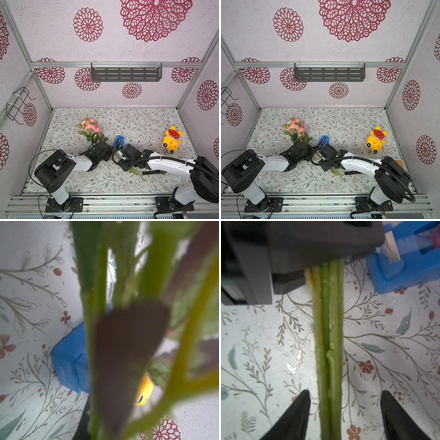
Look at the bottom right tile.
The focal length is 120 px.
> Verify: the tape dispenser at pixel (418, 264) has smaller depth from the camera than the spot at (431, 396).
Yes.
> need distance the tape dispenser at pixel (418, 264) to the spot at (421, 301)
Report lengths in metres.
Approximately 0.049 metres.
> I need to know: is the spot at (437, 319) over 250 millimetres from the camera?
No.
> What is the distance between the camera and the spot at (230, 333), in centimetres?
Approximately 16.8 centimetres.
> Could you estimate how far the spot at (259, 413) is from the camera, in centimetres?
Approximately 16.2 centimetres.
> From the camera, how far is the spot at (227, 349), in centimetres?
Approximately 16.8 centimetres.
